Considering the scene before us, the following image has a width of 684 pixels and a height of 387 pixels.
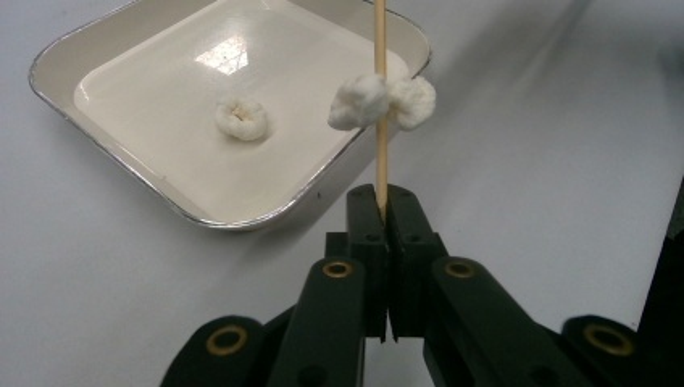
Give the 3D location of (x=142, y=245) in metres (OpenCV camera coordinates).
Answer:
(-0.078, 0.020, 0.135)

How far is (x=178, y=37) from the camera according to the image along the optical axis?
199mm

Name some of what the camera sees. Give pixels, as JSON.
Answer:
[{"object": "thin wooden skewer", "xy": [381, 49]}]

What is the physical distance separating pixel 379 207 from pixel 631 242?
122 millimetres

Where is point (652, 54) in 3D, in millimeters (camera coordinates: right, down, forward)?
(185, -84, 208)

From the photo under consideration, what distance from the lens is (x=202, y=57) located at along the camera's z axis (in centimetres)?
19.1

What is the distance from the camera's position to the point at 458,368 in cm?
6.2

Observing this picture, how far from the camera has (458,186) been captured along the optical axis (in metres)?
0.155

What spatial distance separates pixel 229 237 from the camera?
139mm

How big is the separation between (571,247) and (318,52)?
0.513 ft

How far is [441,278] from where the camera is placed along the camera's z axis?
66 mm

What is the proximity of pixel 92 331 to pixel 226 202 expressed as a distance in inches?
2.48

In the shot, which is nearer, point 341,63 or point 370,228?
point 370,228

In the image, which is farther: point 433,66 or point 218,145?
point 433,66

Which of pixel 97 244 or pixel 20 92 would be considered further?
pixel 20 92

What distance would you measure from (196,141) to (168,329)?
82mm

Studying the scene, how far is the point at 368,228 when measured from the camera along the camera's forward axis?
0.269ft

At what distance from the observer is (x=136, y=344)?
117 mm
